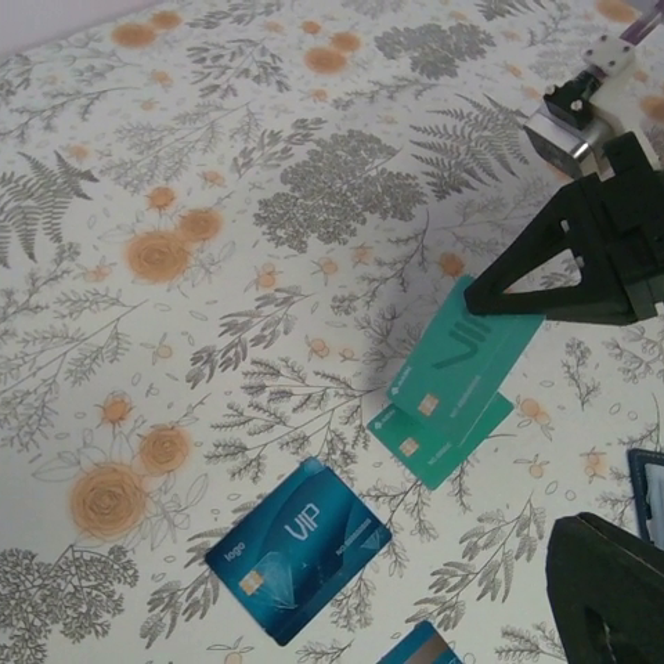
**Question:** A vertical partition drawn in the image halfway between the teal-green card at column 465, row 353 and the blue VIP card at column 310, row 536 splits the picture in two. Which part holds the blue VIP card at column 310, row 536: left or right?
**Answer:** Left.

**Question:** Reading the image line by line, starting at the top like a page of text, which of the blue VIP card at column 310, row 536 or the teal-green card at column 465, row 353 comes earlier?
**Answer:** The teal-green card.

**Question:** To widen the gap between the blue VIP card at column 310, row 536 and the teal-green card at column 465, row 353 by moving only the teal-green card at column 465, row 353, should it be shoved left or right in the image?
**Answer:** Right.

